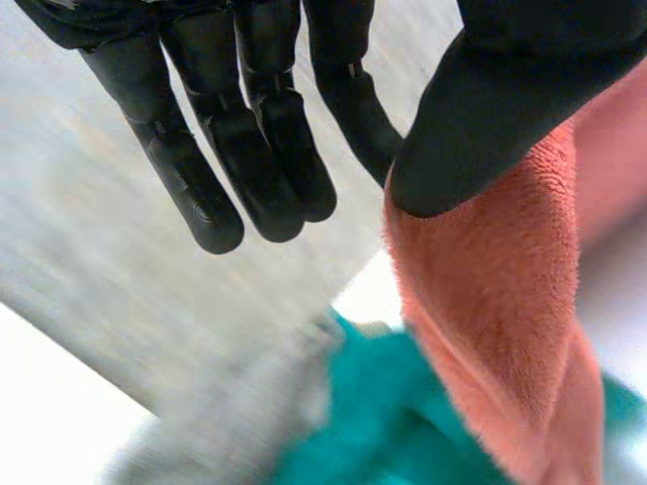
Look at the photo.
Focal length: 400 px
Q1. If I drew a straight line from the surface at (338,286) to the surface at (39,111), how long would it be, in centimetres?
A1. 51.1 cm.

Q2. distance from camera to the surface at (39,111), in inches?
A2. 21.9 in.

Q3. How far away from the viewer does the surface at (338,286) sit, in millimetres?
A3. 671 mm.

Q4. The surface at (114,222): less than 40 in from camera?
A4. Yep.

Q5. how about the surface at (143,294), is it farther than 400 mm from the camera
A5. Yep.

